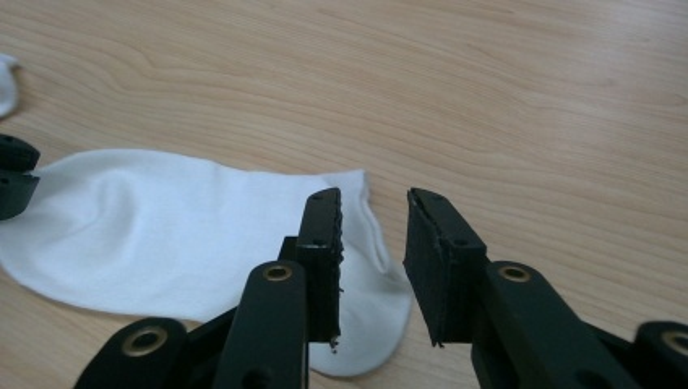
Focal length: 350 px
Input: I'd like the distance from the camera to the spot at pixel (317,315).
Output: 7.7 cm
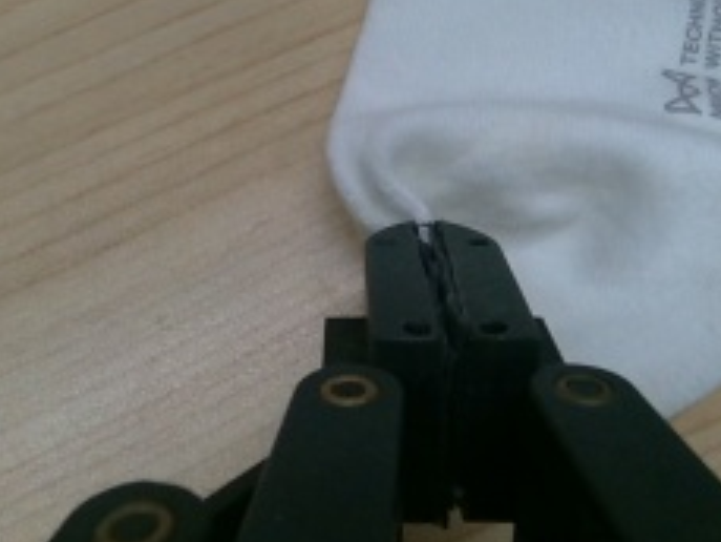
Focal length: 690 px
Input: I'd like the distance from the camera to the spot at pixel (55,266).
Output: 11.5 cm
